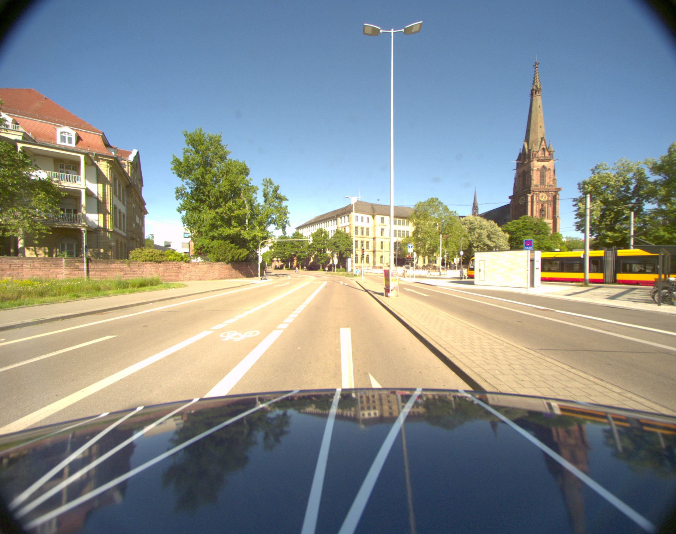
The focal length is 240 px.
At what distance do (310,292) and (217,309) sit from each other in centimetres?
660

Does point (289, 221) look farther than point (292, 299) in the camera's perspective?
Yes

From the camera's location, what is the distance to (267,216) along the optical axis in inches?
1373

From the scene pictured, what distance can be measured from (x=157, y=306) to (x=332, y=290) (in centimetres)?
1005

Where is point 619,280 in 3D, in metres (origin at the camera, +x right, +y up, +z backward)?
(24.80, -1.01, -21.01)

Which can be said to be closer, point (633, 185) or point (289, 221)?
point (289, 221)

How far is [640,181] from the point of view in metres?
42.1

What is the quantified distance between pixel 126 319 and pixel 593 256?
34567 millimetres

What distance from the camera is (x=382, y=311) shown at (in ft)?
28.7

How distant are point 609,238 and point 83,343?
197 ft

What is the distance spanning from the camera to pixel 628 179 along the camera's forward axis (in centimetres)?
4214

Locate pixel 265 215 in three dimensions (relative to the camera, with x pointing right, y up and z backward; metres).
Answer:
(-11.88, 8.66, -38.05)

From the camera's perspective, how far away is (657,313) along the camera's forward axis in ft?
27.7

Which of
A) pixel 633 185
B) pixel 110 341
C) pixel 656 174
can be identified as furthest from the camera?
pixel 633 185

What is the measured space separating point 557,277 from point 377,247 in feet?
186

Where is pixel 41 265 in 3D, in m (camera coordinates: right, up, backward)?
(-23.24, 0.35, -18.50)

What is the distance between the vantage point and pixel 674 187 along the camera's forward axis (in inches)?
1348

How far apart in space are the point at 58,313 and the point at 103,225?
28.7m

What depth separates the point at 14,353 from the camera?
5.16 meters

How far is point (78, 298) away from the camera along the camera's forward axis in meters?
11.5

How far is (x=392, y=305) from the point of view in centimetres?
933

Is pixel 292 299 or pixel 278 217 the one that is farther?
pixel 278 217

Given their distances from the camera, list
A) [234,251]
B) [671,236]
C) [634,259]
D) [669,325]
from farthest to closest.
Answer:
[671,236] > [234,251] > [634,259] > [669,325]
